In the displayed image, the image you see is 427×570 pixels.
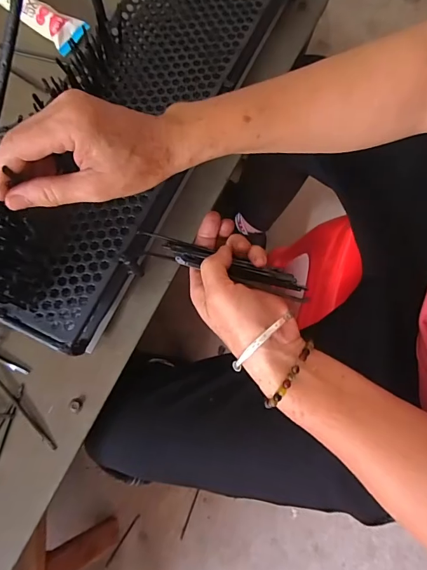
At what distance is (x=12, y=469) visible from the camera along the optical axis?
1.334 feet

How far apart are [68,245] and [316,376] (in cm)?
24.0

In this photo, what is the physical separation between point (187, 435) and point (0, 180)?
31.1 cm

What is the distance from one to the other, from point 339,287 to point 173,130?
1.072 ft

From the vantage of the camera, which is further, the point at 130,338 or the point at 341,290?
the point at 341,290

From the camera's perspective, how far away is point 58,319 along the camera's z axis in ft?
1.12

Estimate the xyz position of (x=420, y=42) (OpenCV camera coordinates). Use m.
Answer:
(0.152, -0.178, 0.266)

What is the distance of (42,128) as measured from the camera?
22.7 cm

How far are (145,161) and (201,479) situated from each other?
34.4 cm

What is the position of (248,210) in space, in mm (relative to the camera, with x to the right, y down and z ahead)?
(81, -178, 891)

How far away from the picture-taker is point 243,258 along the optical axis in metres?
0.34

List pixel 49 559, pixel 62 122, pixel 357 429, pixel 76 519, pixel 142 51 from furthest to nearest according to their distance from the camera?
1. pixel 76 519
2. pixel 49 559
3. pixel 142 51
4. pixel 357 429
5. pixel 62 122

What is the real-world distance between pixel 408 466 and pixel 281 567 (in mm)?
771

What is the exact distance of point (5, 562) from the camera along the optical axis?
0.39 metres

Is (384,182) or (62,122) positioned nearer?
(62,122)

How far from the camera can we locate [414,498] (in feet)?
0.92

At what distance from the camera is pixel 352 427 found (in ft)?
0.95

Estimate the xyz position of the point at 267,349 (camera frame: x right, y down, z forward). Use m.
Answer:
(0.040, 0.046, 0.294)

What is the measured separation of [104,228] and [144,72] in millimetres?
175

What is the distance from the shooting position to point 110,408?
442 millimetres

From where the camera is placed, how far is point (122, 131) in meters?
0.24

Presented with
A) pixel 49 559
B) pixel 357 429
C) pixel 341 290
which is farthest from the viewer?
pixel 49 559

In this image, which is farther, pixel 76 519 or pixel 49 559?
pixel 76 519
